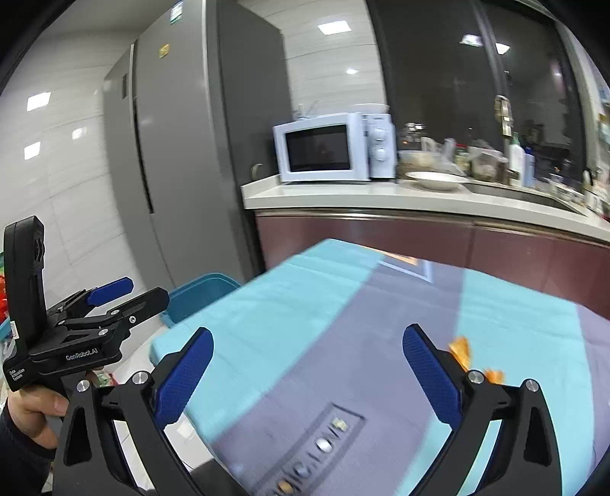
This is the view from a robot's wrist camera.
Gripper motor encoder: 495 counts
Input: What is the distance between the camera and the peel at column 462, row 351 in inches? Tell me briefly.
Output: The peel at column 462, row 351 sits about 7.7 inches away.
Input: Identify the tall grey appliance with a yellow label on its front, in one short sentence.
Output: It is a refrigerator.
Input: I'd like the distance from the camera to point column 321, row 307. (in inches) Tell me briefly.
Output: The camera is 13.3 inches from point column 321, row 307.
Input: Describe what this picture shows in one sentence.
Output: A kitchen is seen past two dark gripper fingers with blue pads, with a striped teal and grey-purple table covering, a counter with a microwave and a sink, a tall grey fridge, and a hand holding another gripper on the left.
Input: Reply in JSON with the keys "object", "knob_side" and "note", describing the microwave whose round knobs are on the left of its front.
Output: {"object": "microwave", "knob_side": "right", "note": "The round knobs are on the right of the microwave's front, not the left."}
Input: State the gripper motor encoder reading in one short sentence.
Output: The gripper motor encoder reads 495 counts.
